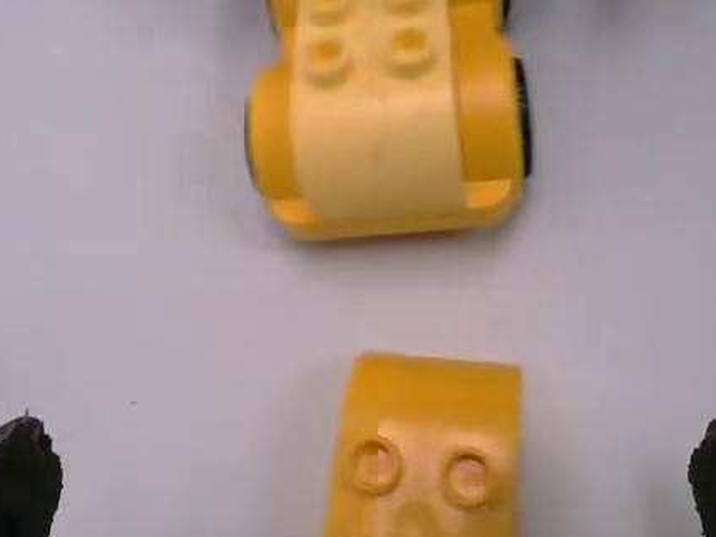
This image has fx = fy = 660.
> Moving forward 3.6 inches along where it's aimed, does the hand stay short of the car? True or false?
false
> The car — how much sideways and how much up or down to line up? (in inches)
right 0.1 inches / up 1.6 inches
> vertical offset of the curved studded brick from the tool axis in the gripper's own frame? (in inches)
down 0.6 inches
